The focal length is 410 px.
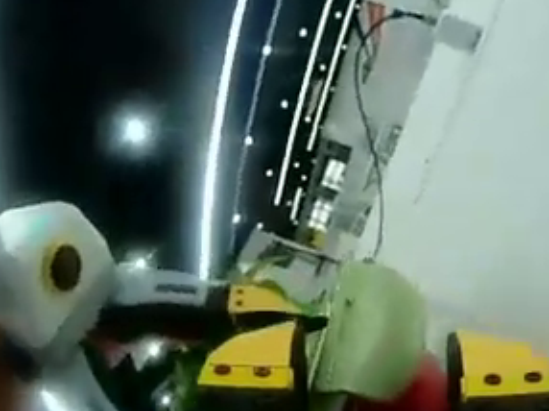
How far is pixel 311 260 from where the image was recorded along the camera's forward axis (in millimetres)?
4414

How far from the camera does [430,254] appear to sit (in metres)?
0.327

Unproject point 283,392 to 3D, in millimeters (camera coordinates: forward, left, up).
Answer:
(82, 1, -40)

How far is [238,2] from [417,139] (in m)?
3.856

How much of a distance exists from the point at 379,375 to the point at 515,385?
0.046 metres

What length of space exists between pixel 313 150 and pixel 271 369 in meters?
5.928

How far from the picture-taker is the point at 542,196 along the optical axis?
0.150m

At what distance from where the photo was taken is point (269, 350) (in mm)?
102

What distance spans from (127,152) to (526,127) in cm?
367.5

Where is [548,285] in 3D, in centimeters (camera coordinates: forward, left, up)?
(12.6, -9.9, -3.4)

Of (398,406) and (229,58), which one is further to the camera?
(229,58)

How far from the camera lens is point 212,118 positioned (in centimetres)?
438.9

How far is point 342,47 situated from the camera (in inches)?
214.38

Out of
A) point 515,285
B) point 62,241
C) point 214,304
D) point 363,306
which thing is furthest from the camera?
point 214,304

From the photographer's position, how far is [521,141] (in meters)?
0.191

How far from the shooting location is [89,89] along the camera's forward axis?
2.861m

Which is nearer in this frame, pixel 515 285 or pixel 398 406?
pixel 398 406

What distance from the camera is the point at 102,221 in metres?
3.515

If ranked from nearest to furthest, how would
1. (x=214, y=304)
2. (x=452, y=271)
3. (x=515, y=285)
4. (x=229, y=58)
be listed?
(x=515, y=285) → (x=214, y=304) → (x=452, y=271) → (x=229, y=58)

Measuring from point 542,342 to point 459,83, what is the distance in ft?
1.217

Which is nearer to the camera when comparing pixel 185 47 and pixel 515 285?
pixel 515 285

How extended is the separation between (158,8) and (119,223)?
1.953m

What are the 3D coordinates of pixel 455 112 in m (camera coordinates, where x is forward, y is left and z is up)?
(0.394, -0.192, 0.099)
